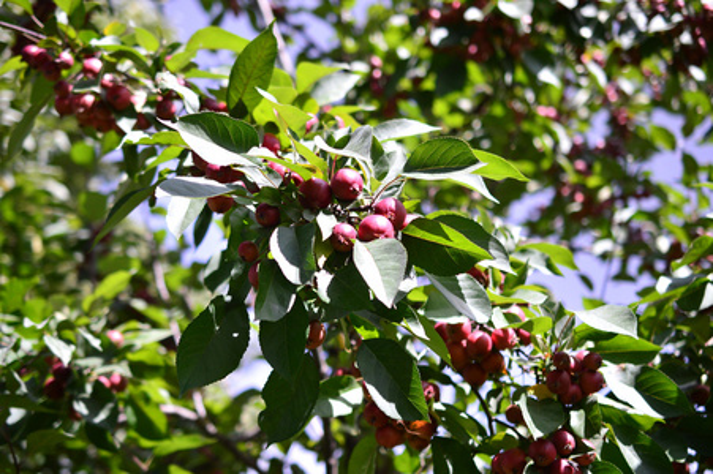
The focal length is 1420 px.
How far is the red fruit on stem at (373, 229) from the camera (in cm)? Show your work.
Endpoints: (357, 230), (394, 230)
Real size ~ 2.2 cm
Size in pixels = 394 - 357 = 37 px
Depth = focal length * real size / size in pixels = 1420 * 2.2 / 37 = 84.4 cm
